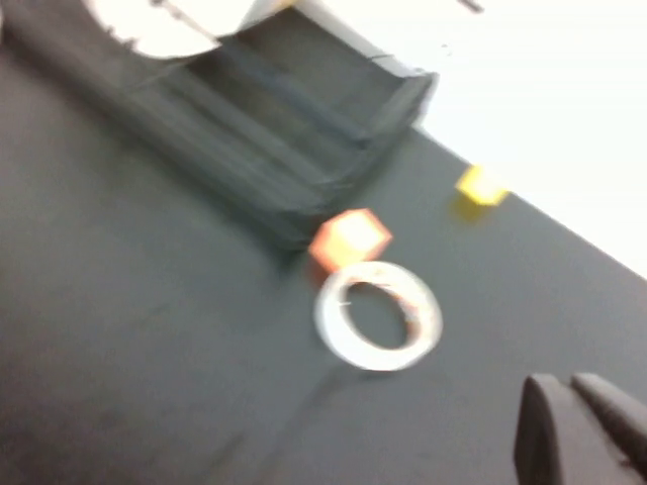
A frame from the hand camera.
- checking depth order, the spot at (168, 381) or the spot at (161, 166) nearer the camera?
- The spot at (168, 381).
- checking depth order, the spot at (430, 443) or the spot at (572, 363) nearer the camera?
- The spot at (430, 443).
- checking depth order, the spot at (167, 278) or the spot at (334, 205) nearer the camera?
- The spot at (167, 278).
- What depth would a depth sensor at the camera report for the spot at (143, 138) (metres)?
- It's 0.535 m away.
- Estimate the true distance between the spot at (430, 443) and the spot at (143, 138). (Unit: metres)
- Straight line: 0.347 m.
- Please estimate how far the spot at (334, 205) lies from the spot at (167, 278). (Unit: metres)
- Best guess: 0.166 m.
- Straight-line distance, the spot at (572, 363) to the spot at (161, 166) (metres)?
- 0.415 m
